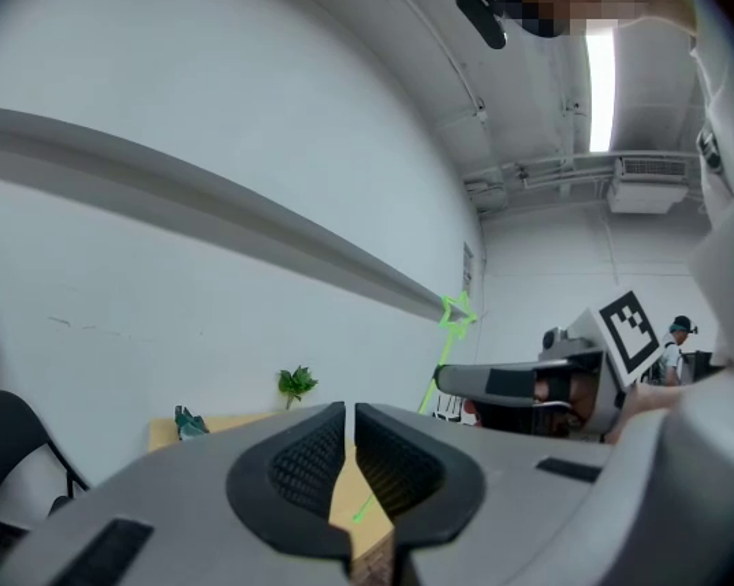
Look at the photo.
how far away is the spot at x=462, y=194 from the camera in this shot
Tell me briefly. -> Around 242 cm.
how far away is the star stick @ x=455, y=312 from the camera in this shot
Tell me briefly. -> Around 211 cm.
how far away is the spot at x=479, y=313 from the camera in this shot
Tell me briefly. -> Around 268 cm.
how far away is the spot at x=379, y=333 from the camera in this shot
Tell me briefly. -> Around 128 cm.
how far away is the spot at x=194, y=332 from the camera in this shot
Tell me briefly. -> Around 55 cm.
